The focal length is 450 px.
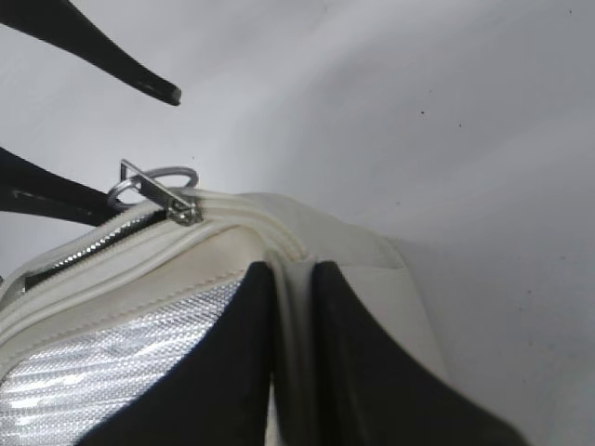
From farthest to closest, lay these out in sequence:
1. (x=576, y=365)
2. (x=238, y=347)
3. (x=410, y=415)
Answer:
(x=576, y=365), (x=238, y=347), (x=410, y=415)

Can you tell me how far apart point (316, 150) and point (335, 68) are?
0.140ft

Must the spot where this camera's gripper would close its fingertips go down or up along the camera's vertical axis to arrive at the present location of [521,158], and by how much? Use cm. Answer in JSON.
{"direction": "up", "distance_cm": 4.5}

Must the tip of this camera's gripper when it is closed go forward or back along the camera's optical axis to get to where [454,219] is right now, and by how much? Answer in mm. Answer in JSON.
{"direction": "forward", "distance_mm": 72}

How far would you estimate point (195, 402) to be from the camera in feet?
0.212

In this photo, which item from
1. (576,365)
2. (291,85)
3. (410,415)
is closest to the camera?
(410,415)

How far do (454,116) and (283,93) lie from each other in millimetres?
89

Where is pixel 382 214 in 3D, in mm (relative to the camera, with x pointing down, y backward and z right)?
(4, -207, 38)

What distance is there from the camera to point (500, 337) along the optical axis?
0.179 meters

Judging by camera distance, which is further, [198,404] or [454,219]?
[454,219]

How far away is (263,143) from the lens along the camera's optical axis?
24.3cm

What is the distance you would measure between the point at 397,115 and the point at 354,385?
0.532ft

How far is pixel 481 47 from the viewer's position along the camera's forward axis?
197 millimetres

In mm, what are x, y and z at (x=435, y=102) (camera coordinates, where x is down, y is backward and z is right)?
(-46, -204, 60)

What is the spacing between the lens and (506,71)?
0.626ft

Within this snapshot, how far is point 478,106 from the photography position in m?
0.194

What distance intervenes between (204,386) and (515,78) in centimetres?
17.7

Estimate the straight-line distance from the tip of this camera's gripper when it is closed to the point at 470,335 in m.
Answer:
0.098

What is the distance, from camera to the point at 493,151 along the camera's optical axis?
7.44 inches

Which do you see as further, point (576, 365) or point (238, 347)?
point (576, 365)

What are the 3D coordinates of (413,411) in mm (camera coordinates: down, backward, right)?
(27, -61, 15)

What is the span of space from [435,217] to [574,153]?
57mm

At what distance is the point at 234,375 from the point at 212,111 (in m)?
0.210

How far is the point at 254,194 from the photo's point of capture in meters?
0.241

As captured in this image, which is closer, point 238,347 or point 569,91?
point 238,347

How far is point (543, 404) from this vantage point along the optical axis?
169mm

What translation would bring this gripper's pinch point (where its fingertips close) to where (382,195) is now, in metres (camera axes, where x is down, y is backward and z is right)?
(-0.030, -0.087, 0.039)
